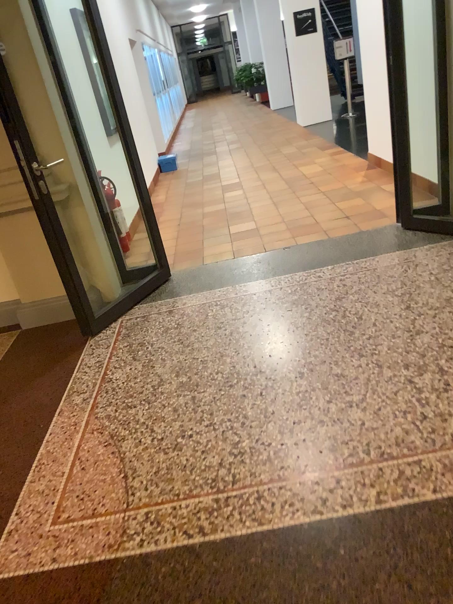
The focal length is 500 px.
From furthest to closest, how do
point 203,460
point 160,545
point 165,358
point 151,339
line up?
point 151,339 > point 165,358 > point 203,460 > point 160,545

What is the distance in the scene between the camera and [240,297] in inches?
126

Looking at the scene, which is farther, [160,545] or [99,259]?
[99,259]

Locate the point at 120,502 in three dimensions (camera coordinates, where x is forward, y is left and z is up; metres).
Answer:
(1.81, 0.38, -0.75)

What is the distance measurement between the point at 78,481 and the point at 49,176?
78.4 inches

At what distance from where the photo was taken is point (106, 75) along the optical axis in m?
3.43

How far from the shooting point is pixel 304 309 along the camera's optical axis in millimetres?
2879

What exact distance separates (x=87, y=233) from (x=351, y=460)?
7.76 ft

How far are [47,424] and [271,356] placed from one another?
112cm

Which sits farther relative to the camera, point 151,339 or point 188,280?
point 188,280

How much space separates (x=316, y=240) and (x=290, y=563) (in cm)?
273

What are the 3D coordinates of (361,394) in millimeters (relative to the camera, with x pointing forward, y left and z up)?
(2100, -567, -412)

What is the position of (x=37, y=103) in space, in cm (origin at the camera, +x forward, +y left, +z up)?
(305, 114, 116)

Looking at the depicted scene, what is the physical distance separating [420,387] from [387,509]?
0.64m

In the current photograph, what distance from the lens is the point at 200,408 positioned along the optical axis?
7.34 ft

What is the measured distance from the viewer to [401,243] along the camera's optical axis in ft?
11.5

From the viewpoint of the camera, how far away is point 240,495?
68.3 inches

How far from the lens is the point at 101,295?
3.47 metres

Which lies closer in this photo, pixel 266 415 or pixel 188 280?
pixel 266 415

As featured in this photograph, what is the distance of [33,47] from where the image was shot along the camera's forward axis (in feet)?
9.83

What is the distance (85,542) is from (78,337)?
5.47 ft

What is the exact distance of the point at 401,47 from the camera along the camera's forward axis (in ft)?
10.7

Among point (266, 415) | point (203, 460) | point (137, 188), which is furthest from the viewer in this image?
point (137, 188)
